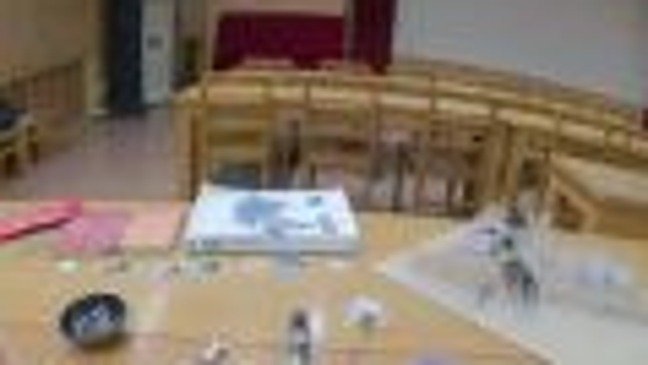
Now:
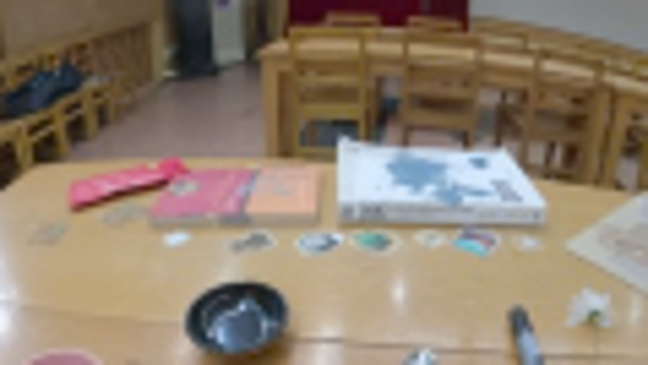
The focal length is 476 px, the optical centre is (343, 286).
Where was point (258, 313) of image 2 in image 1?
[105, 313]
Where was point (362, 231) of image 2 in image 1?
[202, 259]
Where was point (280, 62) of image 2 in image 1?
[193, 107]
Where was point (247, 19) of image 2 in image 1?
[177, 58]
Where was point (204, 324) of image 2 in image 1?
[72, 322]
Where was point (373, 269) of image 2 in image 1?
[201, 287]
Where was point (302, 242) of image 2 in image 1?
[155, 267]
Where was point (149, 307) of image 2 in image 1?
[41, 313]
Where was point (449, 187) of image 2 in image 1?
[278, 222]
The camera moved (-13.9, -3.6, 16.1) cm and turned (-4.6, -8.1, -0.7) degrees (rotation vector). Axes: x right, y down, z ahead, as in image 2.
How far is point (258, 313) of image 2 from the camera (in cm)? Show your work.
Match in image 1: (105, 313)
Lens distortion: too large to triangulate
Depth by eye: about 44.0 cm
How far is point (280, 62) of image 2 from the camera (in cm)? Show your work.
Match in image 1: (193, 107)
Lens distortion: too large to triangulate
Depth by eye: about 210.3 cm
